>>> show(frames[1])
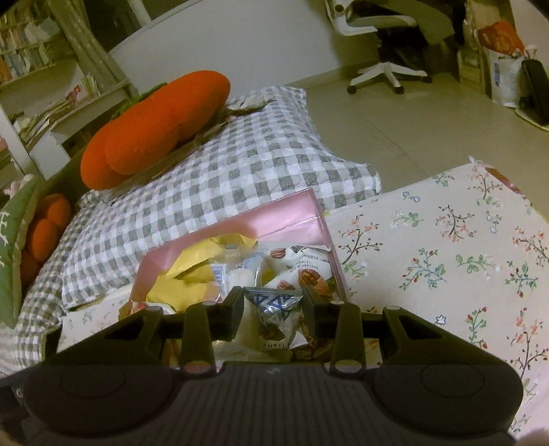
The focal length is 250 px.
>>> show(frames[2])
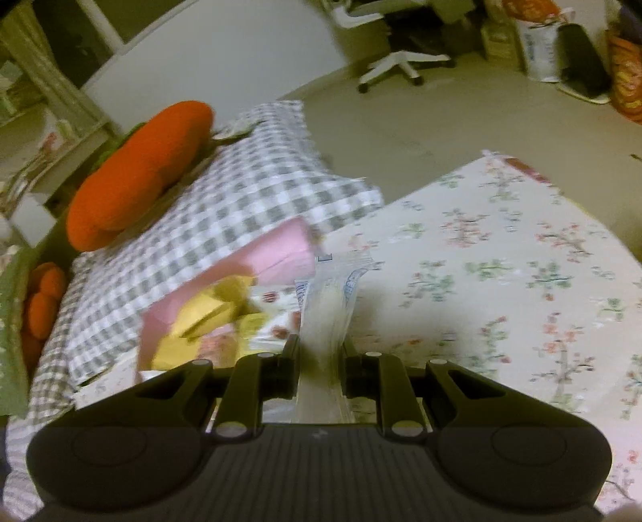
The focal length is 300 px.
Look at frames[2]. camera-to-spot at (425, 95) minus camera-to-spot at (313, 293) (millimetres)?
1062 mm
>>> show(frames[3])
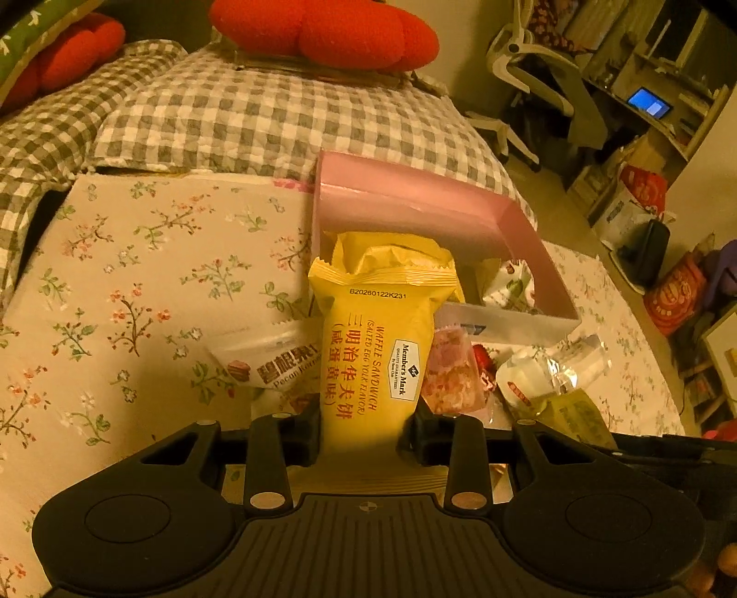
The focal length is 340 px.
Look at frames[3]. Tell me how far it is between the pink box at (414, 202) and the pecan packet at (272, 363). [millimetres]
287 mm
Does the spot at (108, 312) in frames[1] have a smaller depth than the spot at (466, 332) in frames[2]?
No
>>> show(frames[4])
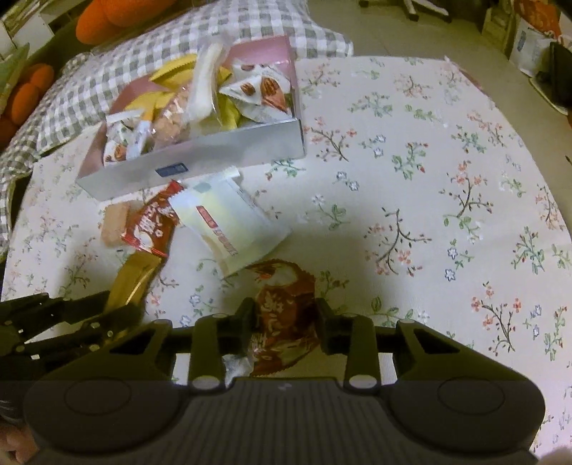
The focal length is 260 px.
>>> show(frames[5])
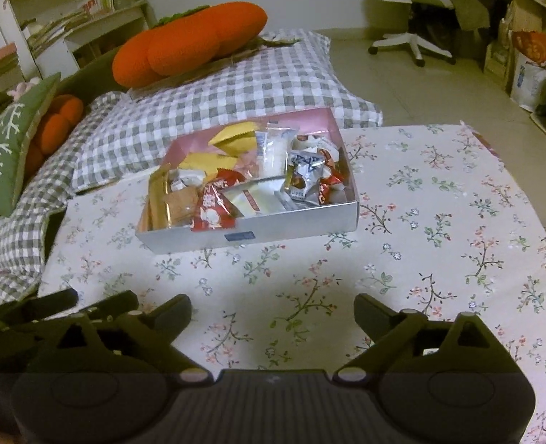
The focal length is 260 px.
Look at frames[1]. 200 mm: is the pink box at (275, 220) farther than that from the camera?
Yes
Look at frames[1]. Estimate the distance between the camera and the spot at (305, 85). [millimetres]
1835 mm
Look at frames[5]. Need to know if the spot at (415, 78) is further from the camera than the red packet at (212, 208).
Yes
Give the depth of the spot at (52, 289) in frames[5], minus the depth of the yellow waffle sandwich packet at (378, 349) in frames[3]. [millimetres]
187 mm
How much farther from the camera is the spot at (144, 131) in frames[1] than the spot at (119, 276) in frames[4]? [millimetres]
163 mm
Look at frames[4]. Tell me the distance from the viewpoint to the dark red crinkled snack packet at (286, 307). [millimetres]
126 mm
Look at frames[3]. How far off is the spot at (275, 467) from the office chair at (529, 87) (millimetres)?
1843 mm
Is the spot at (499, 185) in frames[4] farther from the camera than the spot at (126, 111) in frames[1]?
No
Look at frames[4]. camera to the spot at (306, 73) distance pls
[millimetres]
290 mm
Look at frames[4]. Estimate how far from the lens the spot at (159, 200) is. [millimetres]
207 mm
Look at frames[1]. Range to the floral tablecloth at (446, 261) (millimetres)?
209 mm
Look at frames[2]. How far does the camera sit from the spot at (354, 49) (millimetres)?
1674 mm
